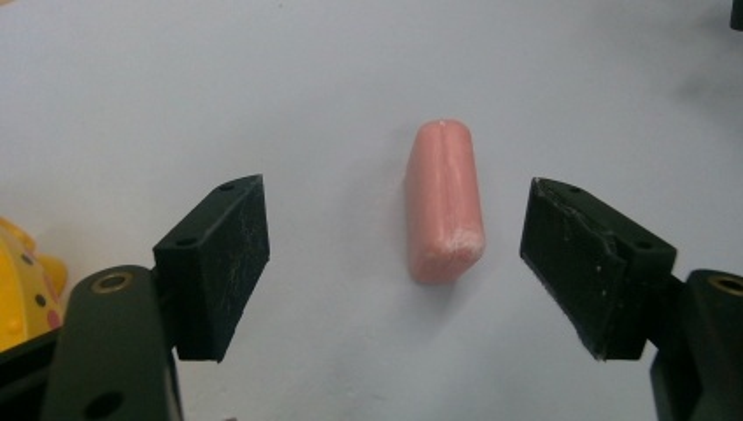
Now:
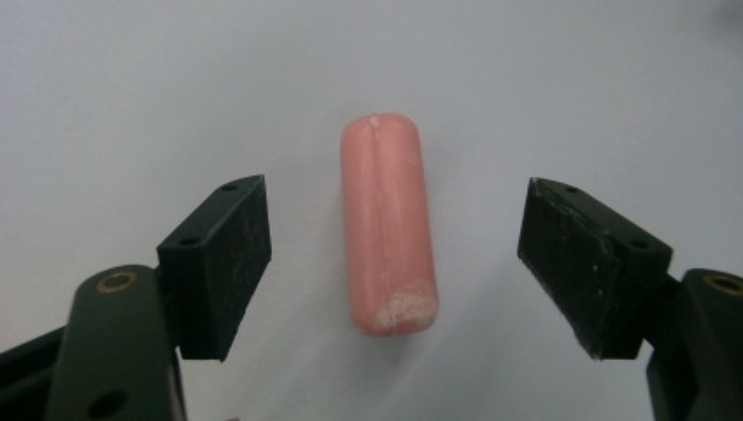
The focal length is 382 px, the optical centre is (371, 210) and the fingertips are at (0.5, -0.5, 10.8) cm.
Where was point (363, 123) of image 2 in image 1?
[434, 124]
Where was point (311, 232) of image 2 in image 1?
[378, 212]
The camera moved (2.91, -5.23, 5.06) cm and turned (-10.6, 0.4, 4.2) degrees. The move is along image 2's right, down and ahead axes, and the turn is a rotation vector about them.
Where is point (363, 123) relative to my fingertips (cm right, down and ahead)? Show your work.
Same point in image 1: (434, 124)
Lens distortion: small
With the camera's turn undone = (434, 124) rotated by (10.6, -0.4, -4.2) degrees = (426, 41)
Parallax in y = 41 - 123 = -82 px
Pixels from centre = 41 - 210 = -169 px
Depth = (focal length × move down - pixels from centre × move ahead) / parallax = (382 × (-5.23) - (-169) × 5.06) / (-82) = (-1997.86 - (-855.14)) / (-82) = -1142.72 / (-82) = 13.9 cm
Right of the camera = (x - centre x) × depth / focal length = (363 - 371) × 13.9 / 382 = -0.3 cm
Down from the camera = (y - centre y) × depth / focal length = (123 - 210) × 13.9 / 382 = -3.2 cm
From the fingertips = (right, down, depth) - fingertips = (-0.3, -3.2, 13.9) - (0.5, -0.5, 10.8) = (-0.8, -2.7, 3.1) cm
Between the fingers? no
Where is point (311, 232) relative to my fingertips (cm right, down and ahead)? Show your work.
Same point in image 1: (378, 212)
Lens distortion: small
With the camera's turn undone = (378, 212) rotated by (10.6, -0.4, -4.2) degrees = (373, 140)
Parallax in y = 140 - 232 = -92 px
Pixels from centre = 140 - 210 = -70 px
Depth = (focal length × move down - pixels from centre × move ahead) / parallax = (382 × (-5.23) - (-70) × 5.06) / (-92) = (-1997.86 - (-354.2)) / (-92) = -1643.66 / (-92) = 17.9 cm
Right of the camera = (x - centre x) × depth / focal length = (311 - 371) × 17.9 / 382 = -2.8 cm
Down from the camera = (y - centre y) × depth / focal length = (232 - 210) × 17.9 / 382 = 1.0 cm
From the fingertips = (right, down, depth) - fingertips = (-2.8, 1.0, 17.9) - (0.5, -0.5, 10.8) = (-3.3, 1.5, 7.1) cm
Between the fingers? no
